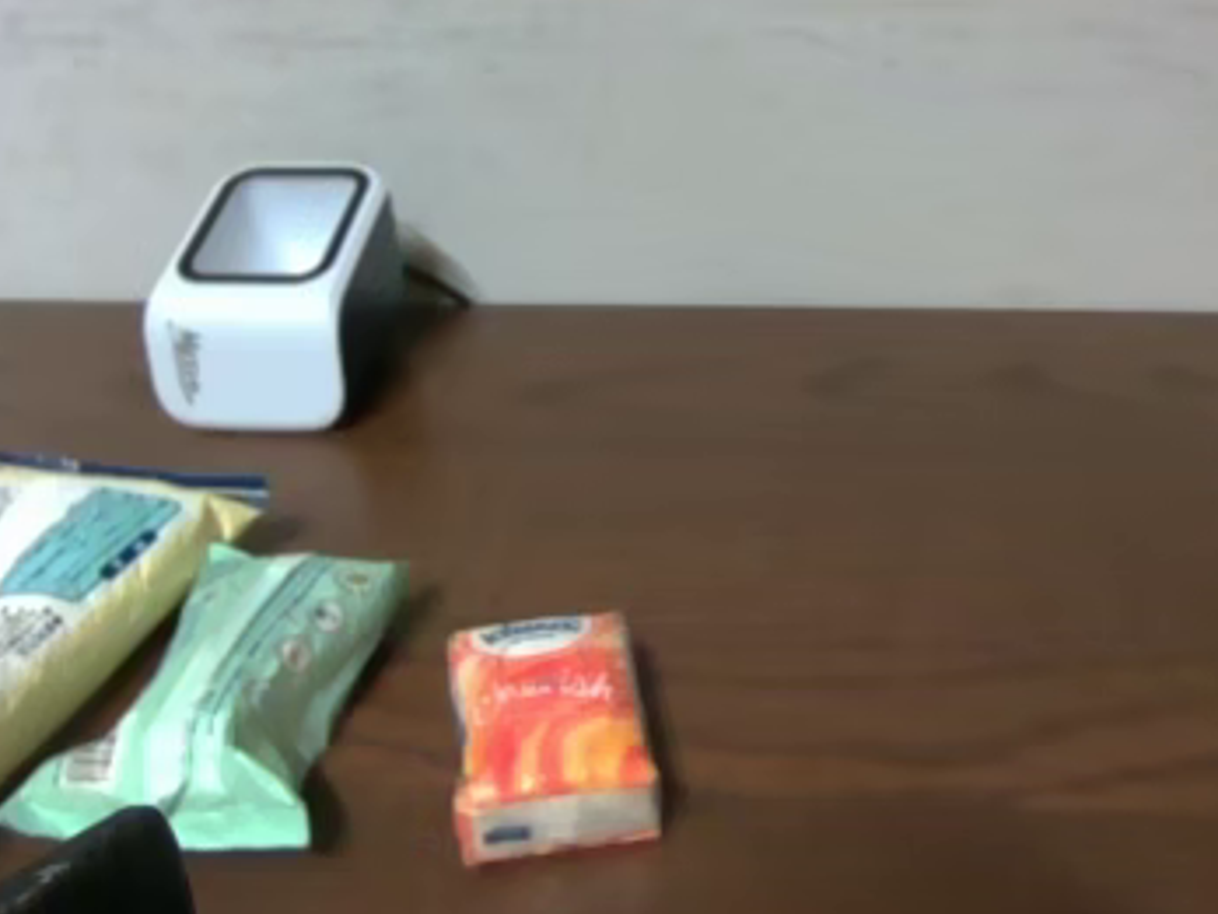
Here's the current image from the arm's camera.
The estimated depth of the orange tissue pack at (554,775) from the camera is 28.8 cm.
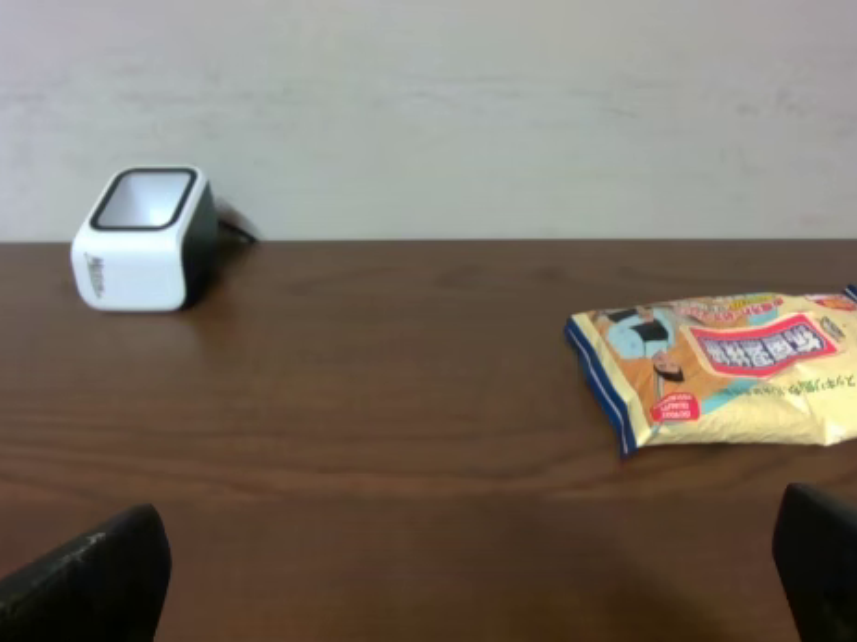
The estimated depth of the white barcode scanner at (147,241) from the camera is 45.6 cm.
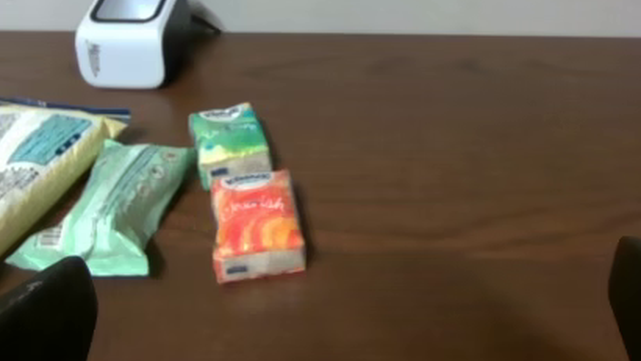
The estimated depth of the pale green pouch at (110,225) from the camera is 29.2 cm.
